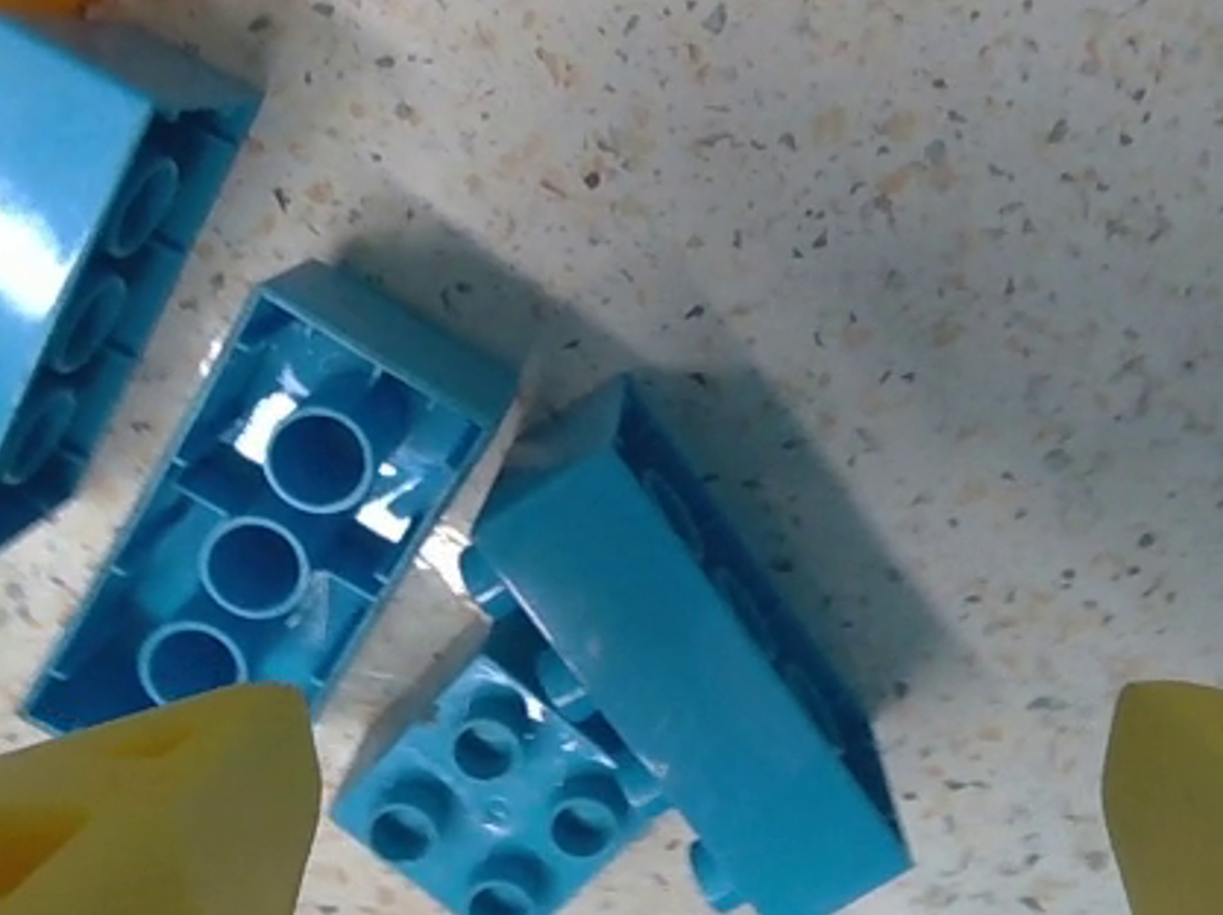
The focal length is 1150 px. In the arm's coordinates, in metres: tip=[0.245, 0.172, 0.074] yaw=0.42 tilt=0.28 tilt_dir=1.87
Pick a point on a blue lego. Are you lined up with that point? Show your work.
Blue lego: pixel (51, 209)
Spot straight below the gripper: (695, 568)
Gap right in the picture ≈ -0.066 m
Gap up in the picture ≈ 0.041 m
Picture right, in the arm's axes = (cos(yaw), sin(yaw)) = (cos(0.42), sin(0.42)) = (0.913, 0.408)
Picture up, in the arm's axes = (-sin(yaw), cos(yaw)) = (-0.408, 0.913)
Move = gap right × picture right + gap up × picture up = -0.066 × (0.913, 0.408) + 0.041 × (-0.408, 0.913) = (-0.077, 0.011) m
Target = tip + move = (0.245, 0.172) + (-0.077, 0.011) = (0.168, 0.183) m
Distance to move = √((-0.077)² + 0.011²) = 0.078 m
Lined up (within 0.02 m)? 0.078 ≥ 0.02, so no
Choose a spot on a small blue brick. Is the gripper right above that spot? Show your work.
Small blue brick: pixel (605, 535)
Spot straight below the gripper: (695, 568)
Gap right in the picture ≈ -0.010 m
Gap up in the picture ≈ 0.004 m
Picture right, in the arm's axes = (cos(yaw), sin(yaw)) = (cos(0.42), sin(0.42)) = (0.913, 0.408)
Picture up, in the arm's axes = (-sin(yaw), cos(yaw)) = (-0.408, 0.913)
Move = gap right × picture right + gap up × picture up = -0.010 × (0.913, 0.408) + 0.004 × (-0.408, 0.913) = (-0.011, 0.000) m
Target = tip + move = (0.245, 0.172) + (-0.011, 0.000) = (0.234, 0.172) m
Distance to move = √((-0.011)² + 0.000²) = 0.011 m
Lined up (within 0.02 m)? 0.011 < 0.02, so yes
